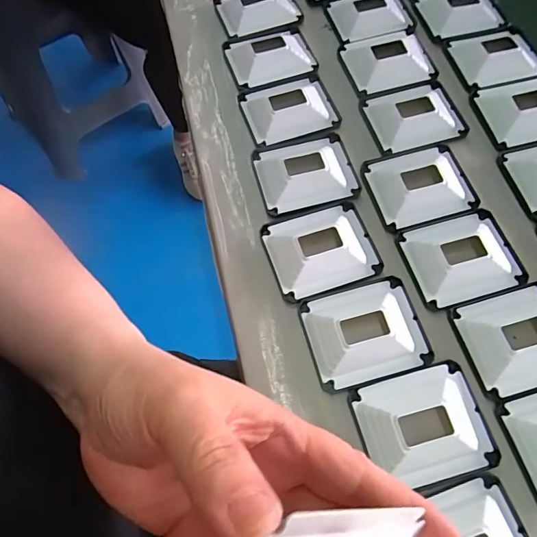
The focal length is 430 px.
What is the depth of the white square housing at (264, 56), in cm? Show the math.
Edges: (230, 68), (310, 50)
Actual size: about 7.9 cm
Size in the image = sqrt((310 - 230)^2 + (68 - 50)^2) = 82 px
Depth = focal length * actual size / size in the image = 430 * 7.9 / 82 = 41.4 cm
